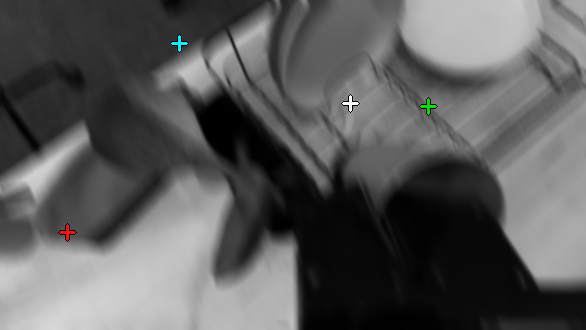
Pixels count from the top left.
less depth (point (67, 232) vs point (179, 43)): point (67, 232)
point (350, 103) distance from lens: 44.8 cm
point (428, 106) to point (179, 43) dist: 144.2 cm
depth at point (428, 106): 44.0 cm
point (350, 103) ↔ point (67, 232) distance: 37.1 cm
